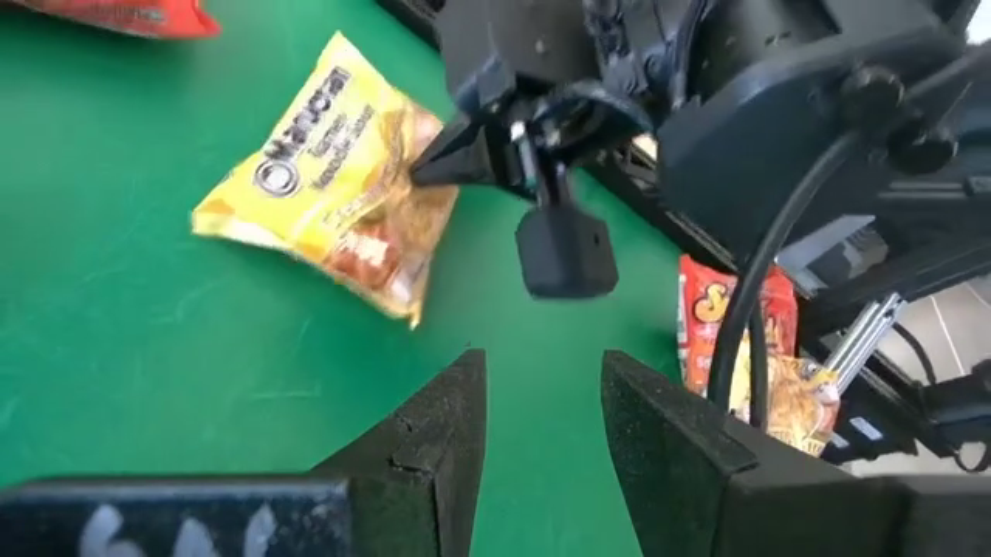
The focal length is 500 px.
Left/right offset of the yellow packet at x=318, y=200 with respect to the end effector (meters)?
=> 0.105 meters left.
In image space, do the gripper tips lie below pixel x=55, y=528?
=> No.
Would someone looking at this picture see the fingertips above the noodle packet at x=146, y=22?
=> No.
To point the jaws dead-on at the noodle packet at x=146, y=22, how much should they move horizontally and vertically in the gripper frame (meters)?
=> 0.194 meters left; 0.095 meters up.
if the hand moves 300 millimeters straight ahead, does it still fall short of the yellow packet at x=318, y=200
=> No.
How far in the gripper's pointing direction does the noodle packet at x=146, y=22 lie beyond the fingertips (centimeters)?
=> Roughly 19.0 centimeters.
